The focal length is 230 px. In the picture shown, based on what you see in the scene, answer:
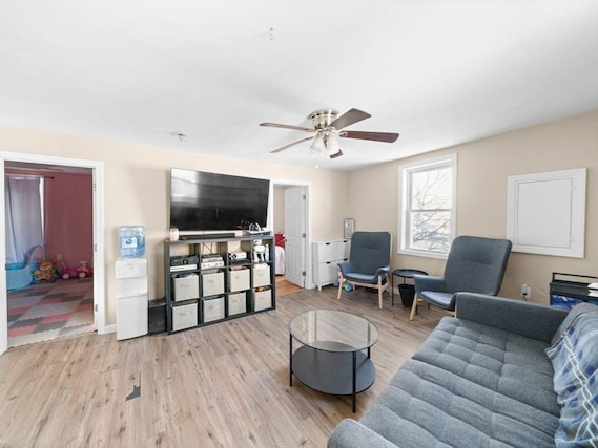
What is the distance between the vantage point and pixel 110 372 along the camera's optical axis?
198 centimetres

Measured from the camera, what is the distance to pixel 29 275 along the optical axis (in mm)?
4032

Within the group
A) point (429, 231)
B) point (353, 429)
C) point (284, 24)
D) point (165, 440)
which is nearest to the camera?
point (353, 429)

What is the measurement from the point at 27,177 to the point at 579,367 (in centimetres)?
752

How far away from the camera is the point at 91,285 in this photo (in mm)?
4164

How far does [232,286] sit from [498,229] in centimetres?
346

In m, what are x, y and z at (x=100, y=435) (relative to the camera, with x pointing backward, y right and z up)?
(-1.40, -1.25, -1.33)

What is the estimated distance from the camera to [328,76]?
159 centimetres

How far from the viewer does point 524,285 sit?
2834 millimetres

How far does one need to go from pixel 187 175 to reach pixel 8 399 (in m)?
2.46

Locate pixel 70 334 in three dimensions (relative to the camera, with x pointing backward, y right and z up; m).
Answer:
(-2.54, -2.62, -1.26)

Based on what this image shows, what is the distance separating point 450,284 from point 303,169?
2855mm

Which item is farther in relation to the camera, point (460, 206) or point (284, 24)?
point (460, 206)

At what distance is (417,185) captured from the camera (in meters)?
3.97

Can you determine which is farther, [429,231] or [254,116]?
[429,231]

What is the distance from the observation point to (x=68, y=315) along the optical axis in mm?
2970

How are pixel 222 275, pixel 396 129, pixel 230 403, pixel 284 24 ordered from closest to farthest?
pixel 284 24 < pixel 230 403 < pixel 396 129 < pixel 222 275

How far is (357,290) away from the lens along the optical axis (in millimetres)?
4365

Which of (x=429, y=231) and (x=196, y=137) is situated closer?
(x=196, y=137)

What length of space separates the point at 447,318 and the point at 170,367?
8.34 feet

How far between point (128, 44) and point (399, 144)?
9.65ft

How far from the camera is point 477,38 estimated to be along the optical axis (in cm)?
132

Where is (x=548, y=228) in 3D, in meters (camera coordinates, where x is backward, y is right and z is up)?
(-2.67, 2.66, -0.04)
